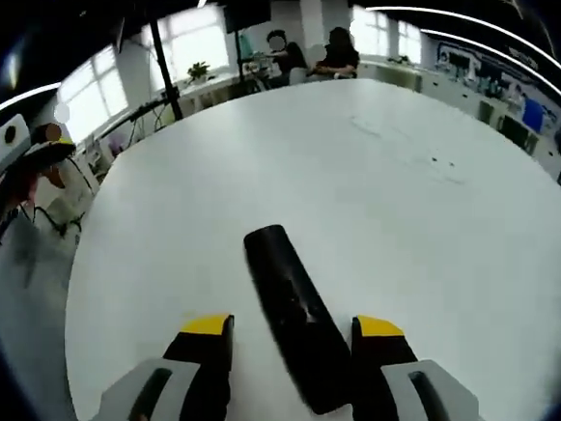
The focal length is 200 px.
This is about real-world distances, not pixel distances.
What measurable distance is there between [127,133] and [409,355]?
411.7 centimetres

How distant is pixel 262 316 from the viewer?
135mm

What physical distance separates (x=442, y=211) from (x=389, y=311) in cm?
13.6

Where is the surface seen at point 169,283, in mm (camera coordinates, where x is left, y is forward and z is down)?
(106, 164, 67)

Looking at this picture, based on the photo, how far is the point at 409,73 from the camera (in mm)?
1756

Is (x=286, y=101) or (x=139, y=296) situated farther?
(x=286, y=101)

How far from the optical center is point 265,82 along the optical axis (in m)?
1.758

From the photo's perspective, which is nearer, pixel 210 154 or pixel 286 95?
pixel 210 154

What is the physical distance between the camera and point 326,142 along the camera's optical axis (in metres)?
0.307

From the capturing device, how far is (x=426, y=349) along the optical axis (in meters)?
0.090

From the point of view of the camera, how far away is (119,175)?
38.9 cm

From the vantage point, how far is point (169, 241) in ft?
0.664

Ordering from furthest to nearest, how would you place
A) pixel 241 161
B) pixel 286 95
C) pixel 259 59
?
pixel 259 59
pixel 286 95
pixel 241 161

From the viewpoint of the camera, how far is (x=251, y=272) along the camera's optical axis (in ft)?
0.535

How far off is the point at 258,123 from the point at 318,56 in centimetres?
179.0

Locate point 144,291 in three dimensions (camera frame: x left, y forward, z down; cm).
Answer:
(13.7, 15.9, 7.8)

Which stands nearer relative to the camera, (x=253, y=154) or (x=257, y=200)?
(x=257, y=200)

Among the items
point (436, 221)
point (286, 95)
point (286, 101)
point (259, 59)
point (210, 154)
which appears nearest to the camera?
point (436, 221)

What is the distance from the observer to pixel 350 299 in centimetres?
13.3

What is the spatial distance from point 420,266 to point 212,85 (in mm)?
1955

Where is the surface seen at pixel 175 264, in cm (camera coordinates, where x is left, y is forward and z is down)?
(10.5, 17.9, 5.2)

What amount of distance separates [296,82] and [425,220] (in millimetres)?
1863

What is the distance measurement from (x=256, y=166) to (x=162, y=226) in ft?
0.490
